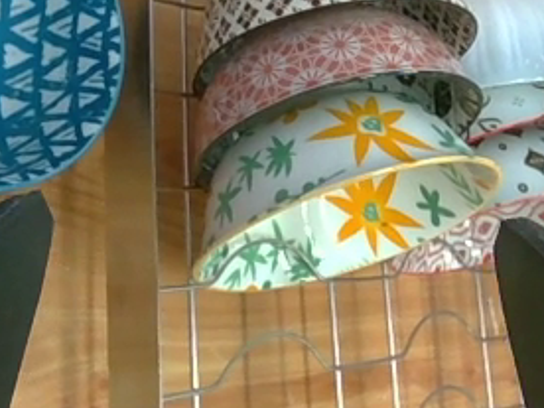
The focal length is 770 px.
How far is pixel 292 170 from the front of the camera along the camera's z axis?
253 mm

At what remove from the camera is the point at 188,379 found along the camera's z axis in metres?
0.35

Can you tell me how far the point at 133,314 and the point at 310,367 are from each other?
0.17 meters

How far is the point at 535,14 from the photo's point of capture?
0.34 metres

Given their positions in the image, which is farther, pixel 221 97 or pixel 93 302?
pixel 93 302

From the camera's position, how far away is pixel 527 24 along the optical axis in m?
0.34

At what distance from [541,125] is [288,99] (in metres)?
0.15

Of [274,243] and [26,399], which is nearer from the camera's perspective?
[26,399]

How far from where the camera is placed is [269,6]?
10.23 inches

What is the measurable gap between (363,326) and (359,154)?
210mm

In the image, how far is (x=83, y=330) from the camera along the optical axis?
31.7 cm

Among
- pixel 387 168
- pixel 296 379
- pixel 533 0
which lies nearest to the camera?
pixel 387 168

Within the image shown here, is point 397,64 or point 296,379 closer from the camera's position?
point 397,64

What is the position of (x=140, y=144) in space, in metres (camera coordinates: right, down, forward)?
(-0.044, -0.020, 0.261)

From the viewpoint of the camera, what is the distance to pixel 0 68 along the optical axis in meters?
0.27

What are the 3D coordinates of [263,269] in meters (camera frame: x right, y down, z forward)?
(-0.004, 0.027, 0.337)

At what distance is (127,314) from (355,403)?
0.667 ft

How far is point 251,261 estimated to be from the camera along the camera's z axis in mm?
332

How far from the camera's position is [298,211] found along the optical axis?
34.6 centimetres

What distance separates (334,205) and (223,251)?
0.06 m

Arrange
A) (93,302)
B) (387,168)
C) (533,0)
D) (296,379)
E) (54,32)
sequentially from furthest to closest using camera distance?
(296,379)
(533,0)
(93,302)
(54,32)
(387,168)

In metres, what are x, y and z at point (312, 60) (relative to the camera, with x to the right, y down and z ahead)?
(0.014, -0.048, 0.255)

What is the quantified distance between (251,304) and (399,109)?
0.15 meters
